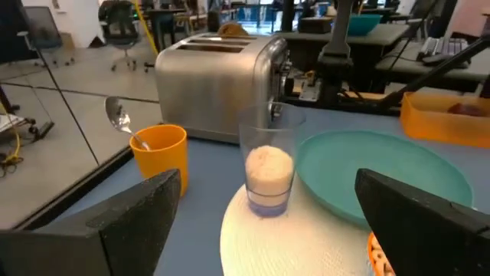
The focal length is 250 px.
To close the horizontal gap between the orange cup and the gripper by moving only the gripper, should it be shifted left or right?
left
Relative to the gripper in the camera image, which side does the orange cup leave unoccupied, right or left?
right
